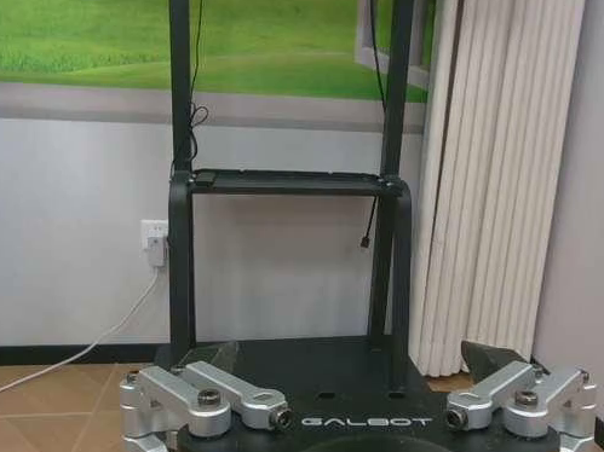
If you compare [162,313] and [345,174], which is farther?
[162,313]

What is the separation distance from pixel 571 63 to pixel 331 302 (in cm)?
90.4

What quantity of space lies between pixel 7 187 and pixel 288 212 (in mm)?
720

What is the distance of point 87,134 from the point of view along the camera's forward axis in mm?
1226

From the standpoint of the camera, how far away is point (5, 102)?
118.9 cm

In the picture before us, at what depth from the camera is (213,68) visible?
1213 millimetres

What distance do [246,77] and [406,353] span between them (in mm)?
799

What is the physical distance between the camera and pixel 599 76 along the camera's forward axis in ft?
3.667

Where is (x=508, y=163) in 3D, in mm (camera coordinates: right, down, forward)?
(535, -161, 1197)

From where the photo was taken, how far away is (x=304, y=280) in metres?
1.386

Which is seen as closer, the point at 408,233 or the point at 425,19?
the point at 408,233

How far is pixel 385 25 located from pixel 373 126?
0.832 ft

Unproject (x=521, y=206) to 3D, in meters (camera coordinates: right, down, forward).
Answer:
(0.583, -0.053, 1.229)

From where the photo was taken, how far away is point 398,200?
43.47 inches

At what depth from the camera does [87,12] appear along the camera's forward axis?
3.785 feet

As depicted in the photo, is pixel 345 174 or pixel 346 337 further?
pixel 346 337

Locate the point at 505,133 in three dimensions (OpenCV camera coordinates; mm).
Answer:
(516, -235, 1178)

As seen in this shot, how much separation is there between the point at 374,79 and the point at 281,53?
252 millimetres

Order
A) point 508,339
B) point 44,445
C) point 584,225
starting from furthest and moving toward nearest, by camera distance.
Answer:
1. point 508,339
2. point 584,225
3. point 44,445

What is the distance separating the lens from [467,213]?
3.999ft

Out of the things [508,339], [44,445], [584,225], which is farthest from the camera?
[508,339]

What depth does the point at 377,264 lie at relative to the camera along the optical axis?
4.196ft

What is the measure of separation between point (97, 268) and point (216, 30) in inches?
27.77
